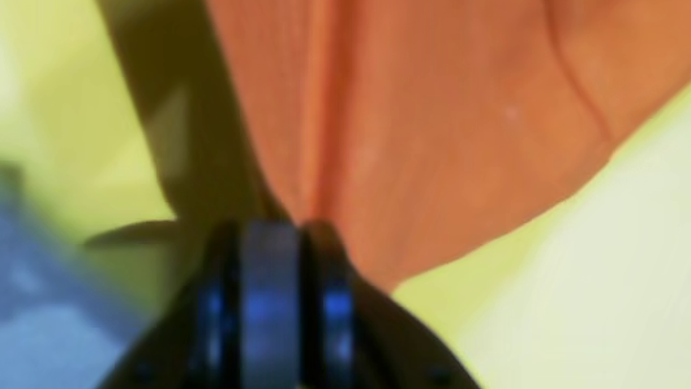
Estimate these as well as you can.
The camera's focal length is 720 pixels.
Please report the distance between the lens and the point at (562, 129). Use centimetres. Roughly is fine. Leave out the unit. 19
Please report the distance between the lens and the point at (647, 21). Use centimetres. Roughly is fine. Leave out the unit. 20
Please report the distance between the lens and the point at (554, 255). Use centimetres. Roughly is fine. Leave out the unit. 22
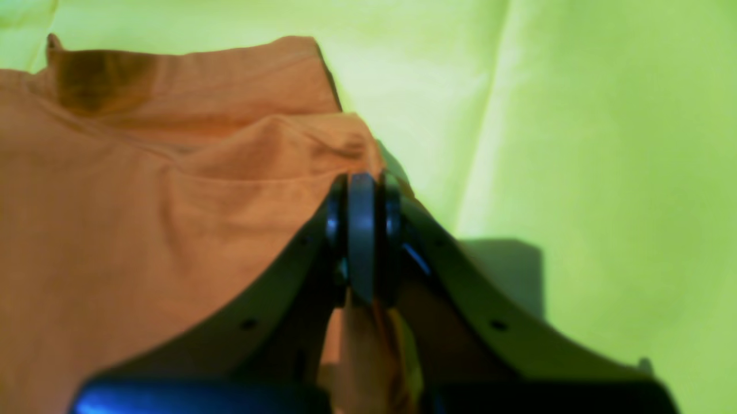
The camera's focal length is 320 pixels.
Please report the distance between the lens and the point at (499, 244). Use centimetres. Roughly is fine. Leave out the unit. 15
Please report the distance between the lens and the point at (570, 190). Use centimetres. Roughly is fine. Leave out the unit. 15
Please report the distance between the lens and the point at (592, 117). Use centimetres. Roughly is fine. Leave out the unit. 15
